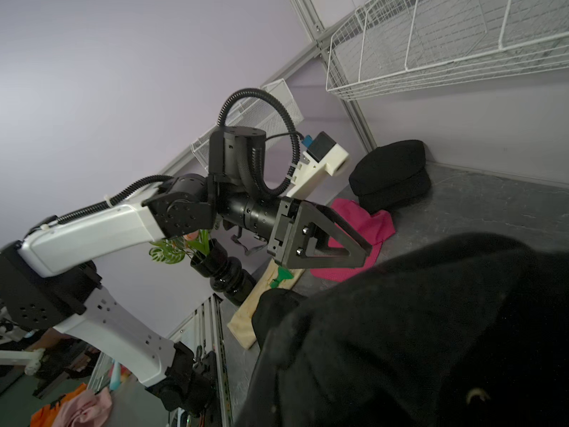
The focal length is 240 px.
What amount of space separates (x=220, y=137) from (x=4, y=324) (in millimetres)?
352

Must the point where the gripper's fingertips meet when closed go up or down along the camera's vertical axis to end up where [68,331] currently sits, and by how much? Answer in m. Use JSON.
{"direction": "down", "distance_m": 0.112}

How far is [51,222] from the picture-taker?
0.953ft

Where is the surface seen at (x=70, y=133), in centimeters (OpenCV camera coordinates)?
(-51.7, -18.0, 56.5)

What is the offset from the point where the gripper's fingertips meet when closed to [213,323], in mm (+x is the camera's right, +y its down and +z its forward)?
(-213, 258, 625)

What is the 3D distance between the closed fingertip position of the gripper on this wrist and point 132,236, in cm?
24.9

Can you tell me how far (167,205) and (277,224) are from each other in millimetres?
124

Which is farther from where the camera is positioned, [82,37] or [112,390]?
[112,390]

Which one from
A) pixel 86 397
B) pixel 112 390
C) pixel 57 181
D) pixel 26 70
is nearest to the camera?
pixel 26 70

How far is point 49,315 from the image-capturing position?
30.3 cm

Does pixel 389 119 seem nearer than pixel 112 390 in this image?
Yes

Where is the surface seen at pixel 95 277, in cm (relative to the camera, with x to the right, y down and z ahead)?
(-28.2, 8.8, 35.3)

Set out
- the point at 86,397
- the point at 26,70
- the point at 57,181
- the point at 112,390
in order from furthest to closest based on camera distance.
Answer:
the point at 112,390, the point at 86,397, the point at 57,181, the point at 26,70

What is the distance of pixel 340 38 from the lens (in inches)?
24.79

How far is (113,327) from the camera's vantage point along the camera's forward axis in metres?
0.387

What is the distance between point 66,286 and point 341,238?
36.3 cm

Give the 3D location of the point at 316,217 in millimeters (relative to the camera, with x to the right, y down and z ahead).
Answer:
(32, 4, 235)

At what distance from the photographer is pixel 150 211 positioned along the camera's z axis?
0.259 meters

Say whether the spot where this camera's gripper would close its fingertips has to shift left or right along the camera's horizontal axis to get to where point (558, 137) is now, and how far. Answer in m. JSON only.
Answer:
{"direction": "right", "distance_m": 0.435}

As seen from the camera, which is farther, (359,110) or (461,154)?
(359,110)

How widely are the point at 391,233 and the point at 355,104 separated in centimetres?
43.2

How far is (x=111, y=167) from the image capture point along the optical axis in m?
0.613

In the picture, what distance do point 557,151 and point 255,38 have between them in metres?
0.681

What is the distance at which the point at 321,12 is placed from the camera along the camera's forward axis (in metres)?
0.637

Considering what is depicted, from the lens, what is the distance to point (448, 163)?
0.599m

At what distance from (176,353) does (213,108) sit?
563 mm

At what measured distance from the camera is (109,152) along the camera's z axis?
602 mm
